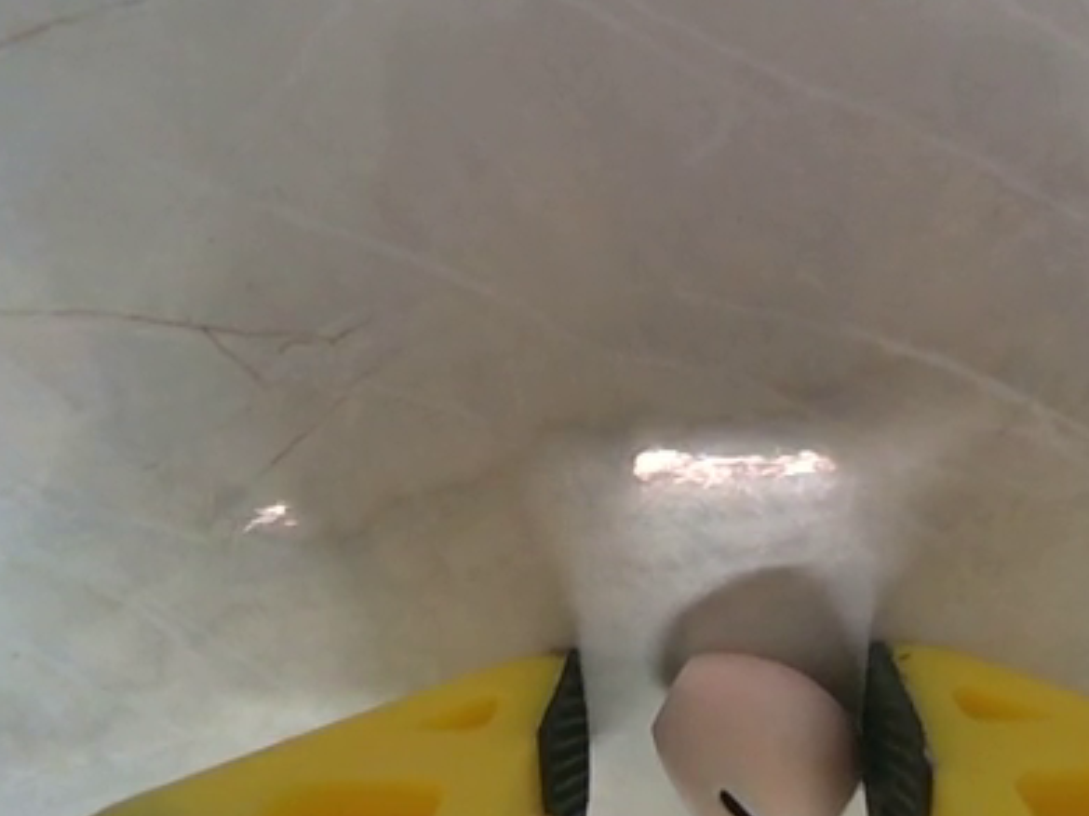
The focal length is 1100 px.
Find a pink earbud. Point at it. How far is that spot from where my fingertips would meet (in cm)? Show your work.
Where the fingertips would meet: at (724, 705), depth ≈ 9.3 cm
Pink earbud: at (755, 741), depth ≈ 8.5 cm
Forward = object depth - fingertip depth = 8.5 - 9.3 = -0.8 cm
Right of the fingertips ≈ 0.2 cm
Down from the fingertips ≈ 0.0 cm
Distance = √(forward² + right² + down²) = √((-0.8)² + 0.2² + 0.0²) = 0.8 cm
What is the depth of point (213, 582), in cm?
8.8
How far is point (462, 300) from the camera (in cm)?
7.5
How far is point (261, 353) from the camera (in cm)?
7.8
